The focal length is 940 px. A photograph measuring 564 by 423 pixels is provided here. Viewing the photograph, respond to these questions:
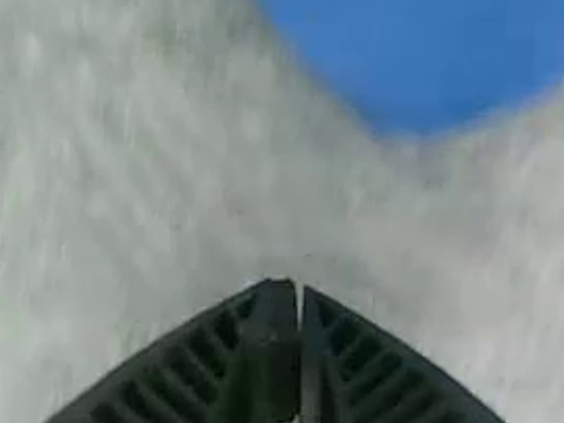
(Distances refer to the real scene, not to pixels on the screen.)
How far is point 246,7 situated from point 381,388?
0.138 metres

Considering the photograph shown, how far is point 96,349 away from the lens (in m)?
0.261

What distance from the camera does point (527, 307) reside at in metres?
0.250

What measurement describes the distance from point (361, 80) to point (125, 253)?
8.3 centimetres

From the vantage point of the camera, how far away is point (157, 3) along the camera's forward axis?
0.754ft

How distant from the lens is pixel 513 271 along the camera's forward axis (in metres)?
0.247

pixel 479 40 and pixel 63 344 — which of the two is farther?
pixel 63 344

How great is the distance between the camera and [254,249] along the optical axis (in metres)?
0.250

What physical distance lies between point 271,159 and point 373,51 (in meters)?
0.047

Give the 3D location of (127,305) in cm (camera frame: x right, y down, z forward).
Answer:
(-4.1, 2.5, 25.7)

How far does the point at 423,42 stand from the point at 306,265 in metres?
0.074

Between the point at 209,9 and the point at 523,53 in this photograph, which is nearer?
the point at 523,53

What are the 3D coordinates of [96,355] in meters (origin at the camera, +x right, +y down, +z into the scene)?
(-0.050, 0.039, 0.262)

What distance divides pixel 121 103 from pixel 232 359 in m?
0.133

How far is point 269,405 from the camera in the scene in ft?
0.414

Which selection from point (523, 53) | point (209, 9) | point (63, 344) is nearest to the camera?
point (523, 53)

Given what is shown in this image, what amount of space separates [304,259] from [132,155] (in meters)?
0.052

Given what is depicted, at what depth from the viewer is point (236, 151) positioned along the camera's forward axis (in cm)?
24.1

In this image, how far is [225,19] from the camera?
230 mm

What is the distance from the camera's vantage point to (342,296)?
0.828 ft

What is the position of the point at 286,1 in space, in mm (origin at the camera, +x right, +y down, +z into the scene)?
(1, -48, 211)

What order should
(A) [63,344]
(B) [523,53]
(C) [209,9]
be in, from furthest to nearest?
(A) [63,344] → (C) [209,9] → (B) [523,53]
